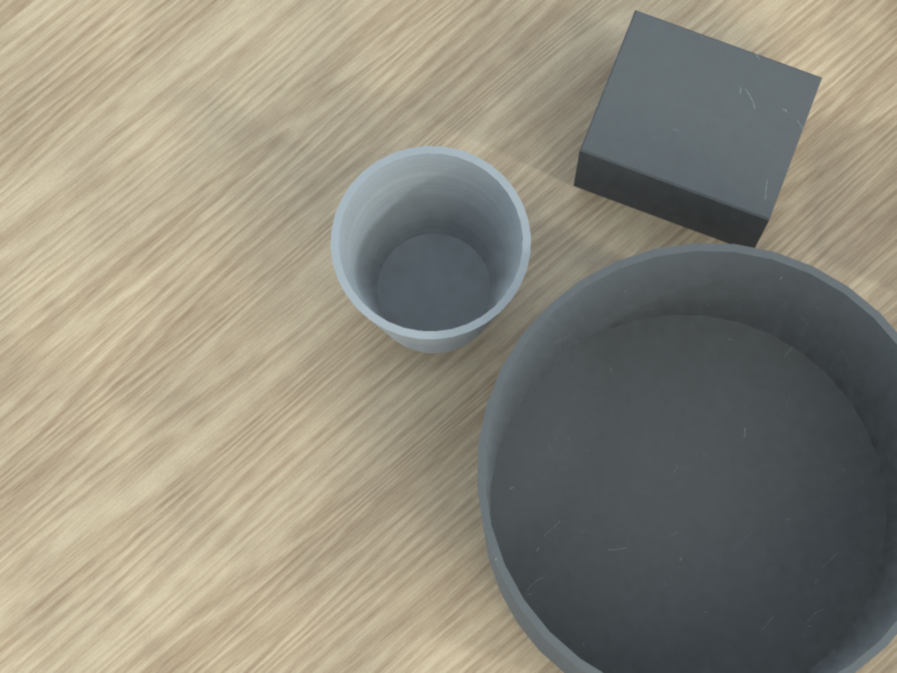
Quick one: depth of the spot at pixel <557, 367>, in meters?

About 0.831 m.

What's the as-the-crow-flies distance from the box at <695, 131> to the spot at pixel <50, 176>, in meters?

About 0.269 m.

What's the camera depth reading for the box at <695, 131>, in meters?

About 0.805 m.

